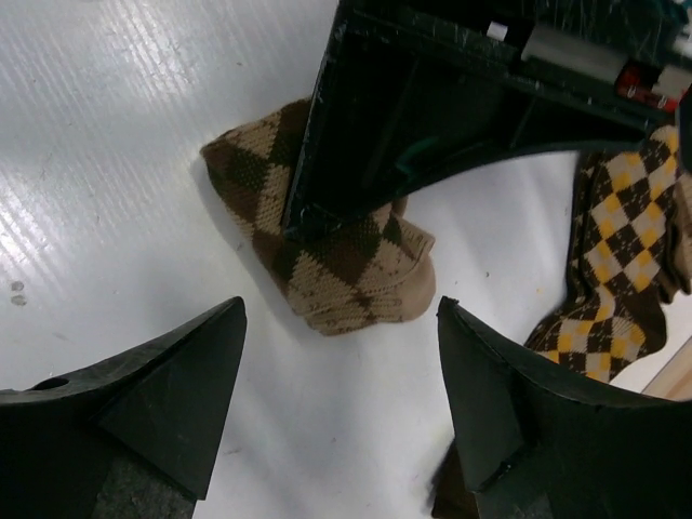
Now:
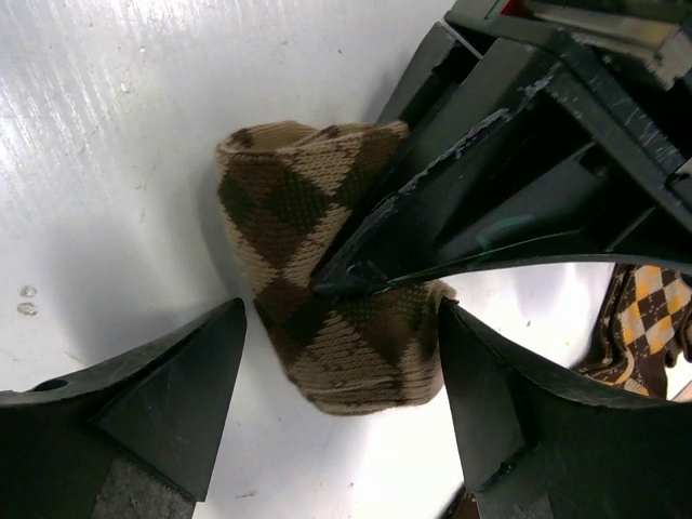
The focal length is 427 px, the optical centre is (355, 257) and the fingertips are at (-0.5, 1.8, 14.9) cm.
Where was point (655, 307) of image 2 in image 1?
[627, 243]
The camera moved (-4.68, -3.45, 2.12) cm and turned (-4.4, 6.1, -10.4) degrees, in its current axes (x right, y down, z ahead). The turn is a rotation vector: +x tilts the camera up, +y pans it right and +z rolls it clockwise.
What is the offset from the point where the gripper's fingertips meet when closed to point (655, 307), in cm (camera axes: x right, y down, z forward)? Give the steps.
Same point in image 1: (627, 243)
Lens distortion: small
Without the rotation = (627, 243) rotated by (4.4, -6.1, 10.4) degrees = (568, 255)
Disparity in x = 568 - 655 = -87 px
Pixels from centre = 568 - 355 = 213 px
Depth = (focal length · move right - pixels from centre · move ahead) / disparity = (427 · (-4.68) - 213 · 2.12) / (-87) = (-1998.36 - 451.56) / (-87) = -2449.92 / (-87) = 28.2 cm
Right of the camera ≈ 20.2 cm
Down from the camera ≈ 3.4 cm
Offset = (right, down, depth) - fingertips = (20.2, 3.4, 28.2) - (-0.5, 1.8, 14.9) = (20.7, 1.6, 13.3) cm
Between the fingers? no
